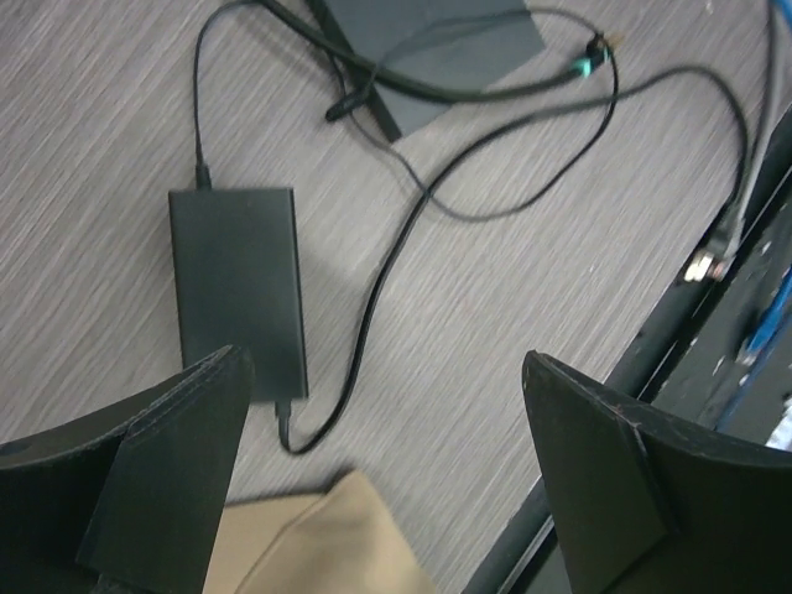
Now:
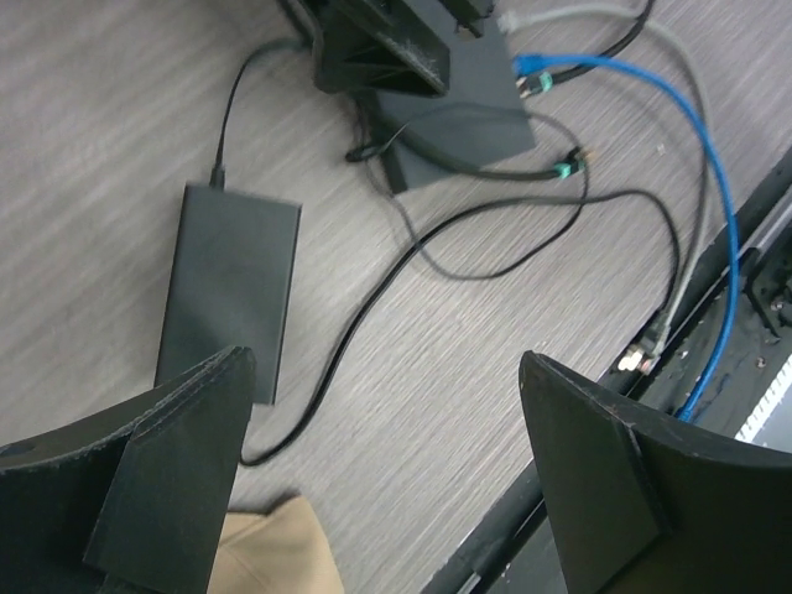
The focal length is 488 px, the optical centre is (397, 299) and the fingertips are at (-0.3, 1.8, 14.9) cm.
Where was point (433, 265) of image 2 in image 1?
[449, 211]
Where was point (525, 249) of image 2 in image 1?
[553, 169]
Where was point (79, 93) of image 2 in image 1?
[45, 113]
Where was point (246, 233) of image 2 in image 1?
[237, 228]
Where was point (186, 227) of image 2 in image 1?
[178, 237]
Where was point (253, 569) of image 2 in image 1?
[316, 551]
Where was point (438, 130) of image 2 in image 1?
[422, 58]
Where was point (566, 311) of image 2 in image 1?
[612, 228]
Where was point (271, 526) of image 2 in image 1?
[330, 505]
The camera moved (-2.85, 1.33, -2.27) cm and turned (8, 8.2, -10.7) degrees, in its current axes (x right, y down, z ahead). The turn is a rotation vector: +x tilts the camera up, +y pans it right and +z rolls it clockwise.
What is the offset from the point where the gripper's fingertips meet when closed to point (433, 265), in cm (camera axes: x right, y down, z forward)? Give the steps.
Match in image 1: (449, 211)
Lens distortion: small
With the camera's turn undone = (449, 211) rotated by (-8, -8.2, 10.7) degrees = (388, 285)
Shift in x = 388 - 433 = -45 px
Pixels from centre = 388 - 397 = -9 px
Depth = (focal length * move right - pixels from centre * move ahead) / shift = (488 * (-2.85) - (-9) * (-2.27)) / (-45) = (-1390.8 - 20.43) / (-45) = -1411.23 / (-45) = 31.4 cm
Right of the camera = (x - centre x) * depth / focal length = (433 - 397) * 31.4 / 488 = 2.3 cm
Down from the camera = (y - centre y) * depth / focal length = (265 - 299) * 31.4 / 488 = -2.2 cm
From the fingertips = (right, down, depth) - fingertips = (2.3, -2.2, 31.4) - (-0.3, 1.8, 14.9) = (2.6, -4.0, 16.5) cm
Is that point where the fingertips would close? no
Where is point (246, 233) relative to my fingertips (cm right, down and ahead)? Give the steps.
Match in image 1: (237, 228)
Lens distortion: small
With the camera's turn undone = (237, 228) rotated by (-8, -8.2, 10.7) degrees = (169, 258)
Shift in x = 169 - 246 = -77 px
Pixels from centre = 169 - 397 = -228 px
Depth = (focal length * move right - pixels from centre * move ahead) / shift = (488 * (-2.85) - (-228) * (-2.27)) / (-77) = (-1390.8 - 517.56) / (-77) = -1908.36 / (-77) = 24.8 cm
Right of the camera = (x - centre x) * depth / focal length = (246 - 397) * 24.8 / 488 = -7.7 cm
Down from the camera = (y - centre y) * depth / focal length = (233 - 299) * 24.8 / 488 = -3.4 cm
From the fingertips = (right, down, depth) - fingertips = (-7.7, -3.4, 24.8) - (-0.3, 1.8, 14.9) = (-7.4, -5.2, 9.9) cm
Is that point where the fingertips would close? no
